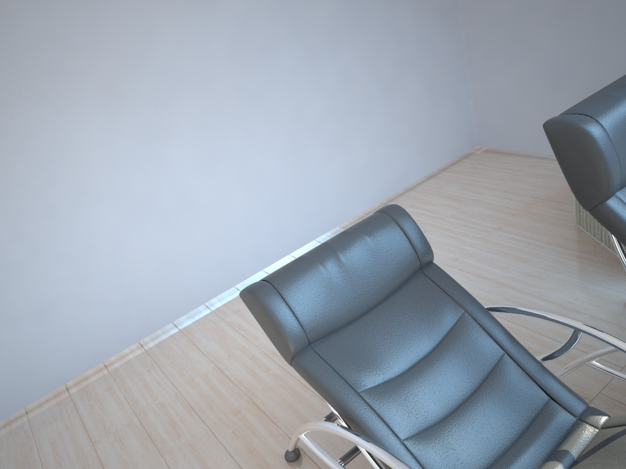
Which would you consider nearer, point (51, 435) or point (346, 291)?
point (346, 291)

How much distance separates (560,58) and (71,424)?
160 inches

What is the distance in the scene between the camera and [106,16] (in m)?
2.98

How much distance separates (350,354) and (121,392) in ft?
6.10

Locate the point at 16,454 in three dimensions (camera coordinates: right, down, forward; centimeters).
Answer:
(-160, 119, 293)

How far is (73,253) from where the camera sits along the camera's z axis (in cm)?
317

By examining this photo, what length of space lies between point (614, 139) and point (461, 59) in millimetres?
3162

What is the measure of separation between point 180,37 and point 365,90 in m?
1.48

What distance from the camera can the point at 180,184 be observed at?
3450 millimetres

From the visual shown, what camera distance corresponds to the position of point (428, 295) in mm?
2062

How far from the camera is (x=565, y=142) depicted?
1742 mm

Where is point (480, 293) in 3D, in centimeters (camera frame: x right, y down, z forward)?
(96, 34, 311)

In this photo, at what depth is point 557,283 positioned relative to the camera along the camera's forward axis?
3009 mm

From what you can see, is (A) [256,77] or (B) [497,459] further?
(A) [256,77]

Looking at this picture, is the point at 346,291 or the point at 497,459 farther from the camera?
the point at 346,291

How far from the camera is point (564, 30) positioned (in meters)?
3.85

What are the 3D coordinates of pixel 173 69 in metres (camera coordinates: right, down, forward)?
(-0.84, -0.99, 3.26)

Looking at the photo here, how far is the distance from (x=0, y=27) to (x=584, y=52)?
3.65 m

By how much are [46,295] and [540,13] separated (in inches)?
151

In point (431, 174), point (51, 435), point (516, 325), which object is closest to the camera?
point (516, 325)

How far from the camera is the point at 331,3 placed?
3.77 meters

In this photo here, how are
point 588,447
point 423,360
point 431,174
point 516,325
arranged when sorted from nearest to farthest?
1. point 588,447
2. point 423,360
3. point 516,325
4. point 431,174

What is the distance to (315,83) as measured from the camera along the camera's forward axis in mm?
3852
